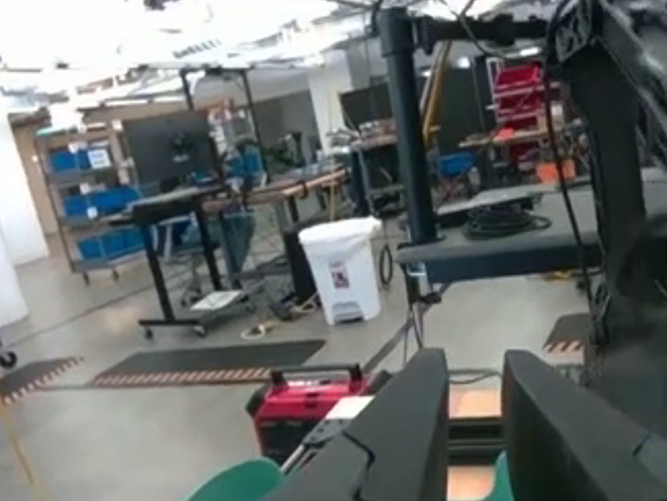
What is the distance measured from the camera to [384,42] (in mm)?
1107

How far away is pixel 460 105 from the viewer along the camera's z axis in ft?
16.71

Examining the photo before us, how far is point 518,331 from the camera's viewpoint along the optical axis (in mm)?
3430

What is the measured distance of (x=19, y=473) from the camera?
3123mm

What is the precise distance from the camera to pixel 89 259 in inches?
241.00

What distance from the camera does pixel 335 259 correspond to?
13.084 ft

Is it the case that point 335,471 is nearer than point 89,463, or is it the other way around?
point 335,471

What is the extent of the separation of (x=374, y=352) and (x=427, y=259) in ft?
8.16

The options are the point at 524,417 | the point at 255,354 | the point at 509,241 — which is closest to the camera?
the point at 524,417

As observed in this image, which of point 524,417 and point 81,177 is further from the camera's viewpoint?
point 81,177

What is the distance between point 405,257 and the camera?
1128 millimetres

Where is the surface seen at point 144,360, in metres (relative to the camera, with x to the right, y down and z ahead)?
(-1.164, 0.690, 4.321)

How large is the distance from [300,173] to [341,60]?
107.9 centimetres

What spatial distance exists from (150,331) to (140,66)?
2266mm

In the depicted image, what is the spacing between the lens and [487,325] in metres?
3.64

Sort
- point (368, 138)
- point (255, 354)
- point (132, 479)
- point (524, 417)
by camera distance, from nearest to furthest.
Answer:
1. point (524, 417)
2. point (132, 479)
3. point (255, 354)
4. point (368, 138)

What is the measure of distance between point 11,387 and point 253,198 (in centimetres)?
197.0

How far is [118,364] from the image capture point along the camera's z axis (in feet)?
14.26

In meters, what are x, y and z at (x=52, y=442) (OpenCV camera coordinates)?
(-1.351, 0.935, 3.387)

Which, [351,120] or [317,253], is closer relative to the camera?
[317,253]

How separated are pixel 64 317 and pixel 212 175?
195.6 cm

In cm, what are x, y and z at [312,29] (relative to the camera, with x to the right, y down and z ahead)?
(-15.2, -183.5, 561.7)

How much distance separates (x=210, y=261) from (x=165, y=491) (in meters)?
2.63
